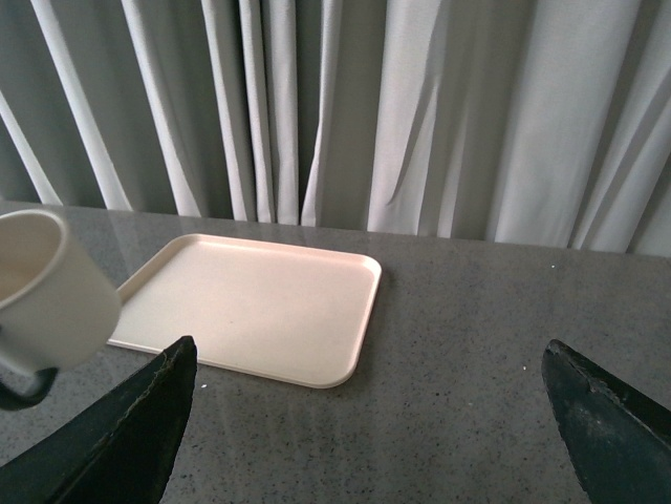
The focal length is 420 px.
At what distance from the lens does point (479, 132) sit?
546mm

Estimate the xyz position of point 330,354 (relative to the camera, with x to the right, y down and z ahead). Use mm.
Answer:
(-5, 99, 425)

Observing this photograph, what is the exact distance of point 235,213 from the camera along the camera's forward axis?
26.78 inches

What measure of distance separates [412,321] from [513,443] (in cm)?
16.3

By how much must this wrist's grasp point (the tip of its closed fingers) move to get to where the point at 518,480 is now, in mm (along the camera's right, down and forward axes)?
(130, 146, 212)

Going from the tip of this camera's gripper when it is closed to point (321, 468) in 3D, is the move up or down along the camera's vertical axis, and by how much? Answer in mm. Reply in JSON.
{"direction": "down", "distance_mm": 142}

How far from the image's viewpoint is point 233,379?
39.9cm

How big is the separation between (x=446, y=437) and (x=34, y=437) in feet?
1.132

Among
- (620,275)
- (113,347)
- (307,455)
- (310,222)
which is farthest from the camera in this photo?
(310,222)

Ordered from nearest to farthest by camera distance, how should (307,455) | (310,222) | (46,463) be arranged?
(46,463) < (307,455) < (310,222)

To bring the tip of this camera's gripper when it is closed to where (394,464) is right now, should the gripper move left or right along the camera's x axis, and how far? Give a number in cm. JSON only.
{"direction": "right", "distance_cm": 3.8}

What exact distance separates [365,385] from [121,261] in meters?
0.392

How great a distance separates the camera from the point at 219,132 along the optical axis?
2.052ft

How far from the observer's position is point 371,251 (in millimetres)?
597

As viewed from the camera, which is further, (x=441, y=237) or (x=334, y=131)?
(x=441, y=237)

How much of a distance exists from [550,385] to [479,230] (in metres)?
0.570

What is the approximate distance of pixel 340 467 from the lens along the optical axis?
32.3cm

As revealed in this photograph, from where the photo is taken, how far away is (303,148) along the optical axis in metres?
0.598

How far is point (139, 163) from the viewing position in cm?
68.6

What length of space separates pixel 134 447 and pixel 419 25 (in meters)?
0.498

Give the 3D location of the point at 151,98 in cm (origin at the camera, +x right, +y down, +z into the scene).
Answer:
(-25.9, -22.3, 58.3)

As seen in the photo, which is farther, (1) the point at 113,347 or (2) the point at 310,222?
(2) the point at 310,222

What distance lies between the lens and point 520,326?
0.461 metres

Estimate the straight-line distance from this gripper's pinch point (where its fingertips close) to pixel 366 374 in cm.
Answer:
31.8

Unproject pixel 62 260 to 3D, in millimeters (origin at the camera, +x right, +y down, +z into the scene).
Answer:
(-161, 2, 243)

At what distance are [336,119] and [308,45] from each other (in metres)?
0.098

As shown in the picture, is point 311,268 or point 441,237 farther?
point 441,237
